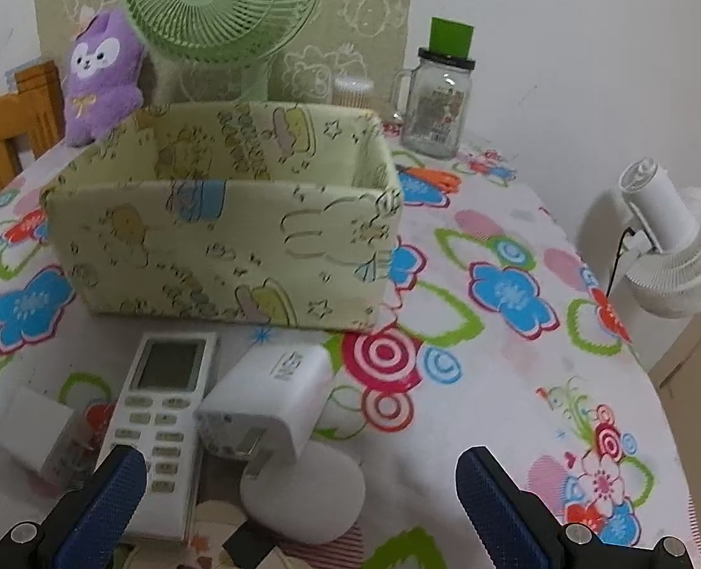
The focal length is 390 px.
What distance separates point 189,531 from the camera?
0.401 feet

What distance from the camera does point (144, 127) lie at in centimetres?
26.9

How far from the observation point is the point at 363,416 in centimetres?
19.8

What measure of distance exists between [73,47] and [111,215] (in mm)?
492

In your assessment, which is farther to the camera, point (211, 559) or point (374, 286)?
point (374, 286)

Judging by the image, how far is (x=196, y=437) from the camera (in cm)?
14.8

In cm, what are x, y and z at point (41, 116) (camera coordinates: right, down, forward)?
(-49.2, -30.9, 45.8)

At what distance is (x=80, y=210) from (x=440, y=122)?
411mm

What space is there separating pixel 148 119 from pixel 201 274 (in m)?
0.173

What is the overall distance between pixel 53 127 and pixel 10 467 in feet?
1.952

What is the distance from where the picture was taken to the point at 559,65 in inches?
20.30

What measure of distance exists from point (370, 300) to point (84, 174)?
194 millimetres

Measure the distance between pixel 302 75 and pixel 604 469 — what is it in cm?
59.8

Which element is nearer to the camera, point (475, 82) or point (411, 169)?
point (411, 169)

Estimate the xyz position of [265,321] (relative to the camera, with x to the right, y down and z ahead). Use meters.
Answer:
(-0.050, 0.022, 0.226)

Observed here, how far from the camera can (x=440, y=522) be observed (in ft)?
0.516

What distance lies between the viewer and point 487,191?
43.5 centimetres

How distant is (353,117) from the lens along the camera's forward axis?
0.948ft

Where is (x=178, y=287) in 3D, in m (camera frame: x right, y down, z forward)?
(-0.096, 0.000, 0.206)

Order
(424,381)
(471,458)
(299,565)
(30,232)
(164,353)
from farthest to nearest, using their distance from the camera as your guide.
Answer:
(30,232)
(424,381)
(164,353)
(299,565)
(471,458)

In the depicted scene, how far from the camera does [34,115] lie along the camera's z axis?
1.490 ft

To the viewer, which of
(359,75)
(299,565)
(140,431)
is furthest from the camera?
(359,75)
